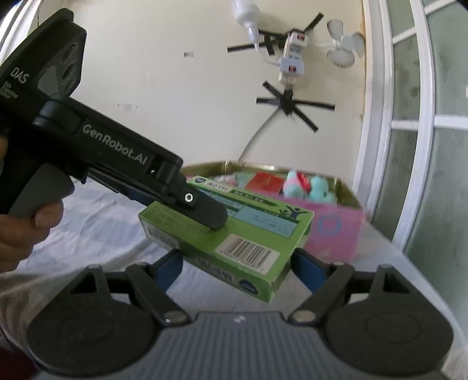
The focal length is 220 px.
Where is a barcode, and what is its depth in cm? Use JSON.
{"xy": [246, 252], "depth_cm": 12.1}
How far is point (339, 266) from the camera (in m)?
0.090
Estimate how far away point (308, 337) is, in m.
0.047
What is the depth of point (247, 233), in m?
0.134
